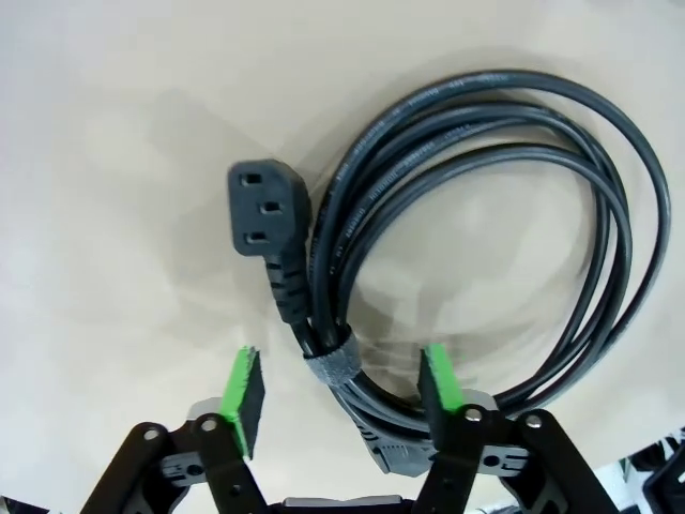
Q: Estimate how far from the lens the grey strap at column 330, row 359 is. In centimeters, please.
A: About 12.8 cm.
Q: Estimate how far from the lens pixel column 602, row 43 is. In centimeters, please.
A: About 10.6 cm.
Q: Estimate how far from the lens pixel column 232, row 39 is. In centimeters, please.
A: About 9.9 cm.
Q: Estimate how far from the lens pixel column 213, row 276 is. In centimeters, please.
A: About 14.0 cm.
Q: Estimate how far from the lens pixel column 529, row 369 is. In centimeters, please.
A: About 19.0 cm.
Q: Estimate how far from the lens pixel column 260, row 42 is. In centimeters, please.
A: About 10.1 cm.
